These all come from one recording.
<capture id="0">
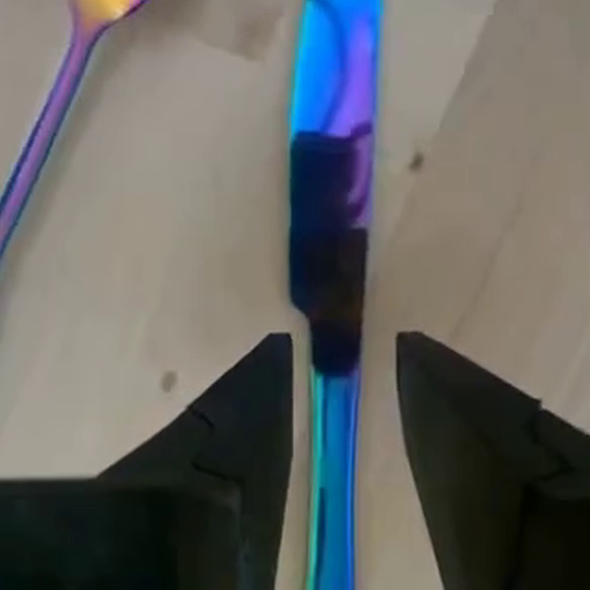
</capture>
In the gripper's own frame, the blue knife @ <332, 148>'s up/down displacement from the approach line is 0.030 m up.
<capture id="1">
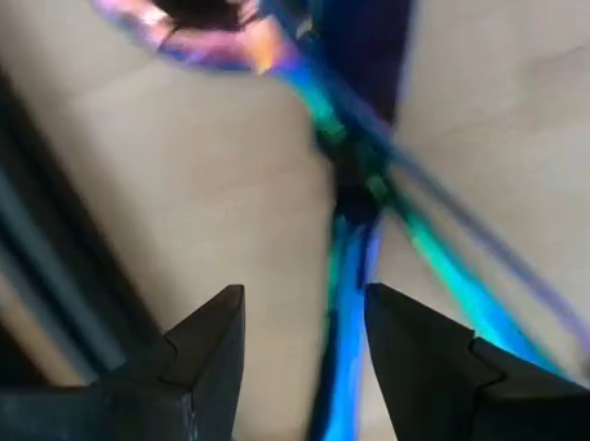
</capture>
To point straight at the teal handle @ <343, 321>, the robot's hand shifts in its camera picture down.
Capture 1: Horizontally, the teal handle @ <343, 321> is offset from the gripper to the right.
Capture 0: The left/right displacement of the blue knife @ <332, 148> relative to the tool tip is 0.001 m to the left.
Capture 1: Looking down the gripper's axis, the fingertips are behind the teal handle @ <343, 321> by 0.014 m.
